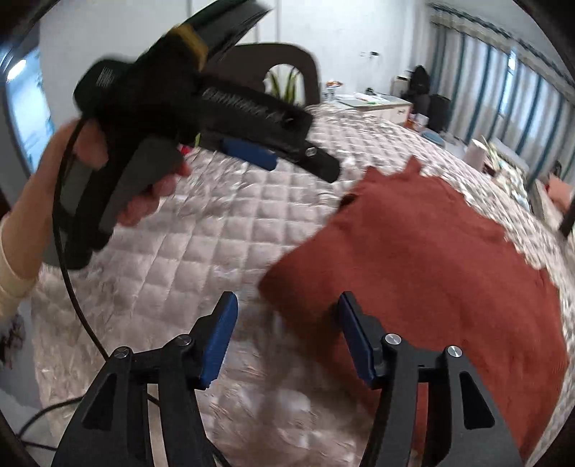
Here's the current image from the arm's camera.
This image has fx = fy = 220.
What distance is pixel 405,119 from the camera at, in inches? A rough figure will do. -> Depth: 86 in.
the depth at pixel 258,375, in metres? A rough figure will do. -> 0.12 m or so.
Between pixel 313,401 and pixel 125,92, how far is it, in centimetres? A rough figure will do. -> Around 19 cm, point to point.
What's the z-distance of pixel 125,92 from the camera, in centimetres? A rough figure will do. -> 6 cm or so.
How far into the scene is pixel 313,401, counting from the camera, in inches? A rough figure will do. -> Estimated at 4 in.
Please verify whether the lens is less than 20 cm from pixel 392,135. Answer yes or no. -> No
